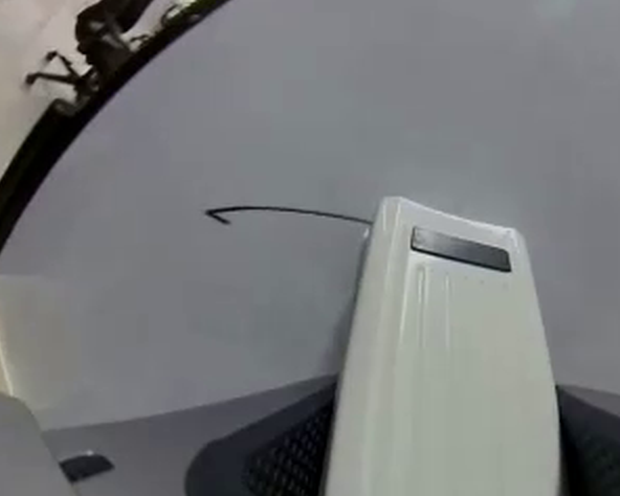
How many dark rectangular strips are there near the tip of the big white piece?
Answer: There is one dark rectangular strip.
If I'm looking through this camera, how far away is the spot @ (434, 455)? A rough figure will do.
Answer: 7 cm
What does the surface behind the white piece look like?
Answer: It is a smooth, plain grey surface with a dark curved line on it.
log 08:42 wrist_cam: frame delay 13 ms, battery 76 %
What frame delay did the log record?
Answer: 13 ms
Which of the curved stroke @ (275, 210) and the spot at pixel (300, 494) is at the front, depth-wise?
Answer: the spot at pixel (300, 494)
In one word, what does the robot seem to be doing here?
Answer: Drawing
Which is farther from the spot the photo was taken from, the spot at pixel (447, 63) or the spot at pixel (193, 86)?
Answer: the spot at pixel (193, 86)
